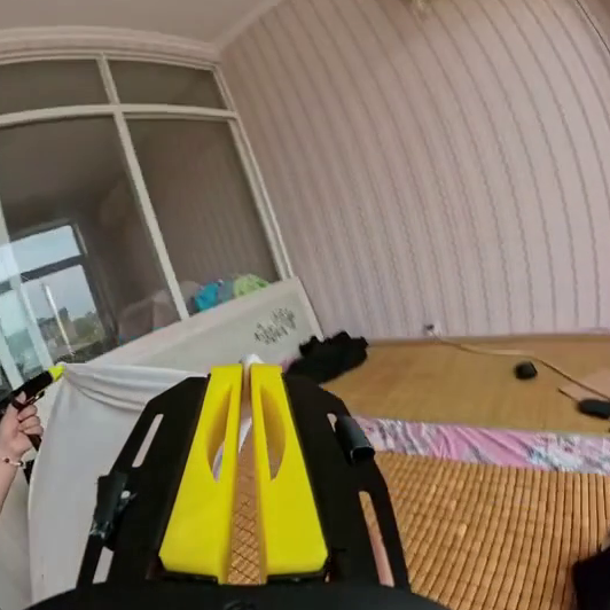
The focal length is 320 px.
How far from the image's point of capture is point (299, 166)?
2057 millimetres

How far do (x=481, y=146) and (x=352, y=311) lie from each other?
128.6 centimetres

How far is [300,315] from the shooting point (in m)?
2.250

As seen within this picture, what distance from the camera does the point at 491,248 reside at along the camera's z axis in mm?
1554

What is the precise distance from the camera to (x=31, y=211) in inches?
47.44

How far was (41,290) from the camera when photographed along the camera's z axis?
48.66 inches

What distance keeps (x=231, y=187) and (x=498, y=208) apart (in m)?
1.673

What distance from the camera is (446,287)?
1.774 meters

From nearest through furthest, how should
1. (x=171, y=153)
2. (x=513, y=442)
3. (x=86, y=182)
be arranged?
1. (x=513, y=442)
2. (x=86, y=182)
3. (x=171, y=153)

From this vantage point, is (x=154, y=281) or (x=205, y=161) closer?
(x=154, y=281)

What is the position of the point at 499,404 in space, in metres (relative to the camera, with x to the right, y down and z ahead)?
(0.770, 0.343, 1.111)

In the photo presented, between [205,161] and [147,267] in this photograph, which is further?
[205,161]

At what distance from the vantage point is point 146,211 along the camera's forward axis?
1682 mm

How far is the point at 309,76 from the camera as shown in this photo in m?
1.800

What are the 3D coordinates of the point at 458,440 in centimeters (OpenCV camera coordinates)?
(54.1, 43.3, 98.5)

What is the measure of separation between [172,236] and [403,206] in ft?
4.496

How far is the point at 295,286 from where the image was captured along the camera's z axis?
2.290m

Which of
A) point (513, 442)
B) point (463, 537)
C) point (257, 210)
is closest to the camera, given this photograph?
point (463, 537)

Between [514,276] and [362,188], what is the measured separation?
0.956 metres

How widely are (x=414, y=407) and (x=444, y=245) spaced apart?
0.911m

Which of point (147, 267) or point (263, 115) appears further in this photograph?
point (263, 115)

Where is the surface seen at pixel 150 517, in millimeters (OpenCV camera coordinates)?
(-32, 45, 53)

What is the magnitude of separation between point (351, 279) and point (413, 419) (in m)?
1.131
